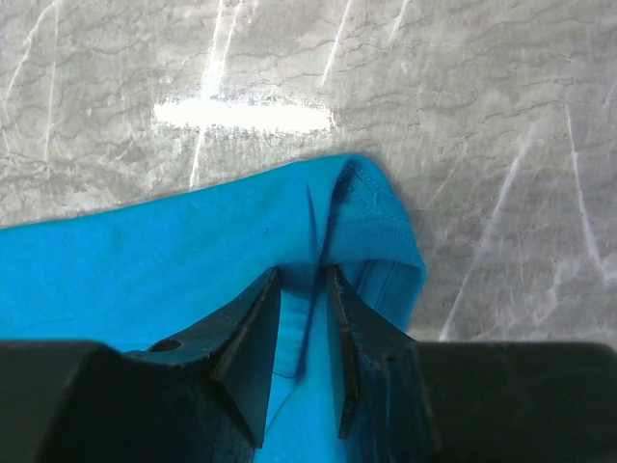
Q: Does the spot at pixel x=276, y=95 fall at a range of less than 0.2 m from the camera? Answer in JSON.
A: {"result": true}
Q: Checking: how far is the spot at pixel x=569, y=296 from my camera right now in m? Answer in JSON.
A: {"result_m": 0.128}
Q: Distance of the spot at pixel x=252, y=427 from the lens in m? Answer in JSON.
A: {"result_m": 0.093}
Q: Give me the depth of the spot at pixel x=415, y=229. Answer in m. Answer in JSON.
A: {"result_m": 0.136}
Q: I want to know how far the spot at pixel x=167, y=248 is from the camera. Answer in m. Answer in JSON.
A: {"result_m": 0.168}
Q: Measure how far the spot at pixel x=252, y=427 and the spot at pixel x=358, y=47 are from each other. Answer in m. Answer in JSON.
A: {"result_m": 0.116}
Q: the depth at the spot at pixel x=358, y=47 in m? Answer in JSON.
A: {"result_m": 0.124}
